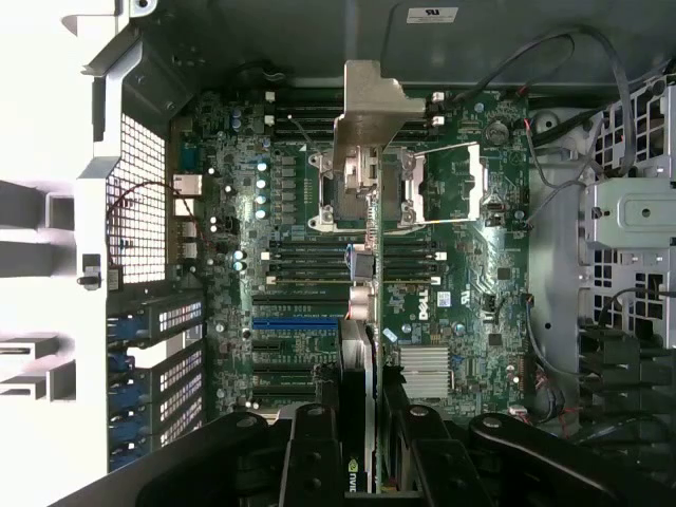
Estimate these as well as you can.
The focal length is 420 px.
Which object has the greater depth, the spot at pixel <198, 408> or the gpu at <359, 350>?
spot at pixel <198, 408>
Can you measure the spot at pixel <198, 408> to the gpu at <359, 350> in centimeters? A rough figure will do. Just the number.
25
Estimate the camera's range to the spot at pixel <643, 110>. I need it in centimeters. A rough figure will do. Just the number.
31
Is the spot at pixel <147, 482> more than 4.2cm from where the picture was taken?
Yes.
Give me the range from the camera to the spot at pixel <147, 349>. I need it in centimeters. A rough figure will do. Just the number.
27
Distance of the spot at pixel <584, 373> from the lens in centimeters? A rough figure will do. Just the number.
32
What is the distance between the camera and the spot at pixel <36, 130> in centimeters? A rough figure will do. Just the number.
39
